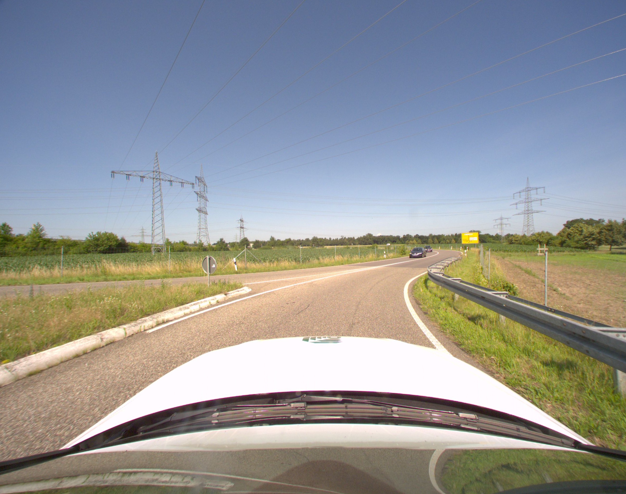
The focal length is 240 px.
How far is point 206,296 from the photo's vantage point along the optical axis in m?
6.99

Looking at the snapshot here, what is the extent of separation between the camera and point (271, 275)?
14.1 m

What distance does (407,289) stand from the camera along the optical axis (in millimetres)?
8808

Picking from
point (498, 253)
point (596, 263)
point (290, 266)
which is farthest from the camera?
point (498, 253)

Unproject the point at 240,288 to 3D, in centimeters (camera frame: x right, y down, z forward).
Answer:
(-255, 144, 837)

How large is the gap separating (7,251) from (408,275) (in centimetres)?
9789

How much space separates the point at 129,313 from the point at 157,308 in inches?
23.0

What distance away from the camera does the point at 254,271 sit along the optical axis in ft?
55.0

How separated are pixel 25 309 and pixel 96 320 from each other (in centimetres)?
258

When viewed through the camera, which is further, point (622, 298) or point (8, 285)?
point (8, 285)

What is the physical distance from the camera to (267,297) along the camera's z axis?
7.37m

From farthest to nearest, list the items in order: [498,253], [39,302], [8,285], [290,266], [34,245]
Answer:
[34,245] > [498,253] > [290,266] > [8,285] > [39,302]

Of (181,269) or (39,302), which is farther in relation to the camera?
(181,269)

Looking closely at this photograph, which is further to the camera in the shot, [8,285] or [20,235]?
[20,235]

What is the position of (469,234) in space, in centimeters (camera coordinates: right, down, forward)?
(3801, -306, 5655)

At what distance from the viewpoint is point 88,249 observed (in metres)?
78.2

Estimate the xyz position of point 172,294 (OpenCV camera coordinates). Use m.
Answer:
(-3.80, 1.27, 6.54)

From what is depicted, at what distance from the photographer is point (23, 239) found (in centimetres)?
6929

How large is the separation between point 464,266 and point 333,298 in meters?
14.8

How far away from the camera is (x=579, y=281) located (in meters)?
14.8

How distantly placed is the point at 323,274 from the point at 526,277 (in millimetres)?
15144

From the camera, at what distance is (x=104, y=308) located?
15.2 feet

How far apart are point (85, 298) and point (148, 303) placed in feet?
6.77
